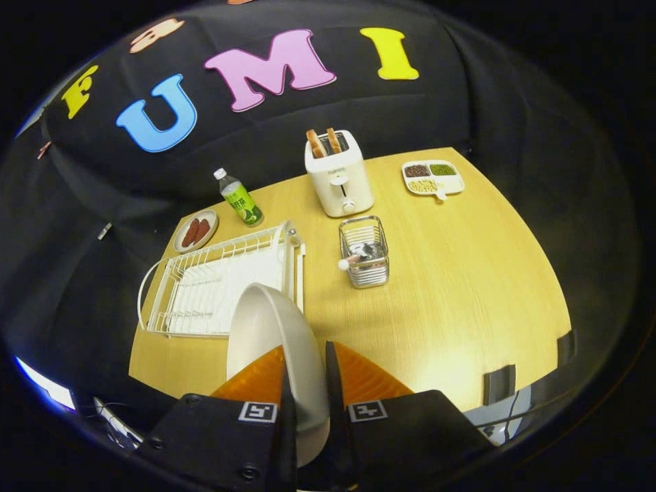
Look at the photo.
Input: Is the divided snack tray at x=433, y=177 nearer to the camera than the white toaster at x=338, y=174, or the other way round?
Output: white toaster
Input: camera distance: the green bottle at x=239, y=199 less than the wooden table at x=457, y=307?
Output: No
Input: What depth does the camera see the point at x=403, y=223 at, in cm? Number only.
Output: 47.9
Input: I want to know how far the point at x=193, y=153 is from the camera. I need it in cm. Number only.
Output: 63.8
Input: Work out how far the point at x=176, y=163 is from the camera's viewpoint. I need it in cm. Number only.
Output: 65.4
